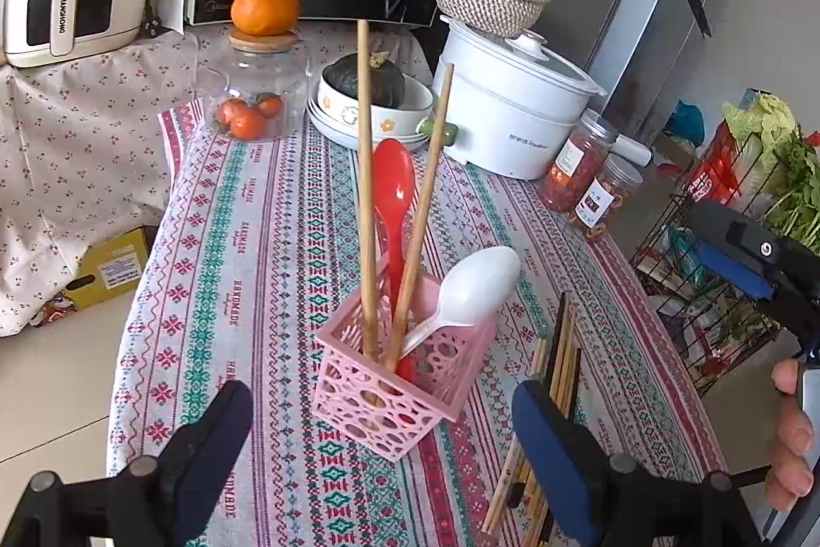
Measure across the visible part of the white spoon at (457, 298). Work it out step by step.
Physical size ≈ 3.0 cm
Endpoints: (444, 277), (474, 325)
Apparent size = sqrt((474 - 444)^2 + (325 - 277)^2) = 57 px
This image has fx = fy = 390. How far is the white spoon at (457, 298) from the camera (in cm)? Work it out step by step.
Depth = focal length * physical size / apparent size = 390 * 3.0 / 57 = 20.5 cm
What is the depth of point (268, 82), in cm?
40.2
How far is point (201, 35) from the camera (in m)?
0.43
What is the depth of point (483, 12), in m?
0.41
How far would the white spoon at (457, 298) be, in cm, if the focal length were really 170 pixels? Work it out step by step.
Depth = focal length * physical size / apparent size = 170 * 3.0 / 57 = 8.9 cm
